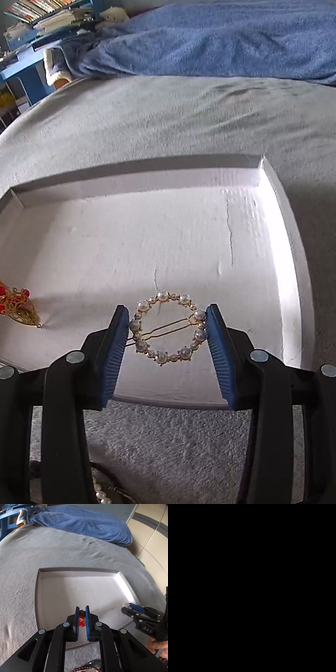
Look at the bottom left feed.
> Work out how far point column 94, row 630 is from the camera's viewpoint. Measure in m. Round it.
It's about 0.07 m away.
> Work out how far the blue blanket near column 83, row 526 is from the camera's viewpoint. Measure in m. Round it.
It's about 0.63 m away.
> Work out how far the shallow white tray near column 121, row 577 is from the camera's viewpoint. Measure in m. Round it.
It's about 0.29 m away.
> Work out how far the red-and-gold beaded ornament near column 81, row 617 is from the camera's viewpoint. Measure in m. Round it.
It's about 0.11 m away.
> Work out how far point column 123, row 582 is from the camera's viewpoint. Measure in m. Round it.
It's about 0.28 m away.
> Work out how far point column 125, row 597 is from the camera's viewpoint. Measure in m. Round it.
It's about 0.27 m away.
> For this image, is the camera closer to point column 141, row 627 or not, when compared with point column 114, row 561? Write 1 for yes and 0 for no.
1
